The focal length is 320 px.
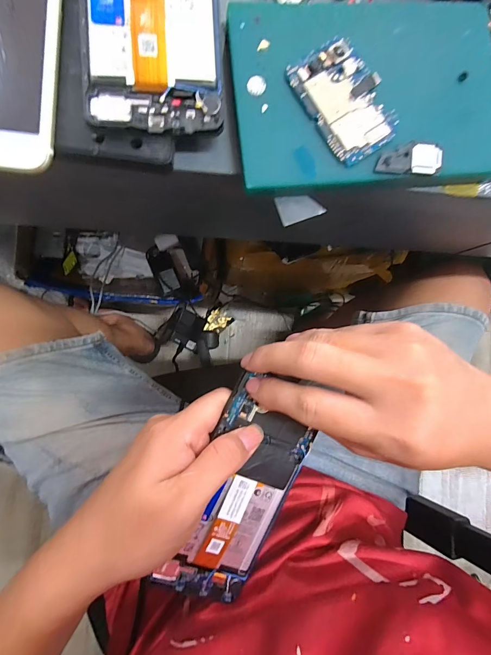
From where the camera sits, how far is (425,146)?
19.2 cm

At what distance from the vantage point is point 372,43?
0.19 meters

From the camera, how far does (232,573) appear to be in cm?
23.3

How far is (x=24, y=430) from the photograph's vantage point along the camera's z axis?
14.13 inches

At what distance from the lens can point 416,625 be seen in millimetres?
206

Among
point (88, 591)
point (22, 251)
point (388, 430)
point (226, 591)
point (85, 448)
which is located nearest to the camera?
point (388, 430)

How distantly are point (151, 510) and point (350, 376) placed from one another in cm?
13.1

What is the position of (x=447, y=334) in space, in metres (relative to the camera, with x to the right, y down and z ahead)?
(0.269, 0.010, 0.429)

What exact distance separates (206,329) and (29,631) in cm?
73.5

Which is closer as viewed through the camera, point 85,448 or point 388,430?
point 388,430

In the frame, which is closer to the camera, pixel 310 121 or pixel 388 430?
pixel 388 430

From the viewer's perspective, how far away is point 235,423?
0.740ft

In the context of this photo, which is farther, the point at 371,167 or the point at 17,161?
the point at 371,167

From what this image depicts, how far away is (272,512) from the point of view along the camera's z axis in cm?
23.8

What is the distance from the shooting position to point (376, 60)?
192mm

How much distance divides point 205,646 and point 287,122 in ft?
1.08

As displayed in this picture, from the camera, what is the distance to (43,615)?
183 millimetres

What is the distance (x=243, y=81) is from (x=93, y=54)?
0.08 m

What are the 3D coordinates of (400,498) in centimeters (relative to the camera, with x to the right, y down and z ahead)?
(21.3, 23.5, 44.3)

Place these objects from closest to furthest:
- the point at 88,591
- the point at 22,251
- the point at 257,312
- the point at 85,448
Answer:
the point at 88,591, the point at 85,448, the point at 22,251, the point at 257,312

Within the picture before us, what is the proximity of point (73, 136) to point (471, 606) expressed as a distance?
1.301ft

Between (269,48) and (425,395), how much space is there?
21.0 cm

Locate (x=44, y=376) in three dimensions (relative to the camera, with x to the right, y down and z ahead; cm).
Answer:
(-22.7, 5.5, 36.5)
